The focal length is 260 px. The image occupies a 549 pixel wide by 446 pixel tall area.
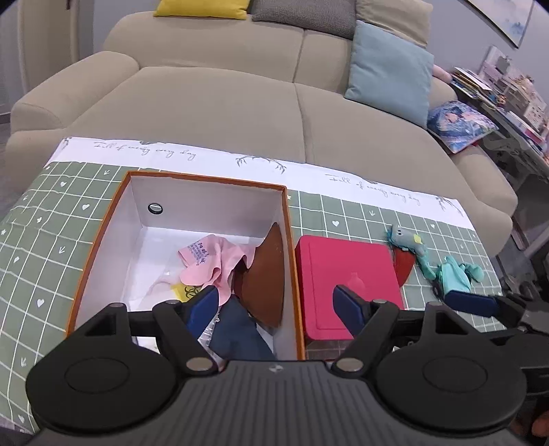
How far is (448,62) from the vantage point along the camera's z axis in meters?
1.02

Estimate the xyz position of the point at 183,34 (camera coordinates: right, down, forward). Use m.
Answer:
(-0.417, -0.883, 0.847)

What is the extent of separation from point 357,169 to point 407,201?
0.512 ft

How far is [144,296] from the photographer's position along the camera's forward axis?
30.5 cm

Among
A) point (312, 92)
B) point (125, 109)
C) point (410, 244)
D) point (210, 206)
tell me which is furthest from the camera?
point (312, 92)

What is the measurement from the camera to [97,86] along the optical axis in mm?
655

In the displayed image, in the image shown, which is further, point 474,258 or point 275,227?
point 474,258

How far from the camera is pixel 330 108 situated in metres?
0.84

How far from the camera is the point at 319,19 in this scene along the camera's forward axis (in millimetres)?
856

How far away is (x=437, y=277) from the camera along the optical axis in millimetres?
420

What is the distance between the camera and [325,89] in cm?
103.1

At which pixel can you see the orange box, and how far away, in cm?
(103, 247), 23.4 cm

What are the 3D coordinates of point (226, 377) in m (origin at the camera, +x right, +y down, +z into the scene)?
(-0.012, 0.036, 0.055)

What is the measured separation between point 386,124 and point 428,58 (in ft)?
1.74

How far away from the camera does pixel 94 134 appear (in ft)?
1.69

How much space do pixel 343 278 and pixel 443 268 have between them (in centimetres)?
30.8

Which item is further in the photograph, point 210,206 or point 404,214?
point 404,214

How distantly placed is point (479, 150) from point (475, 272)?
0.86 m
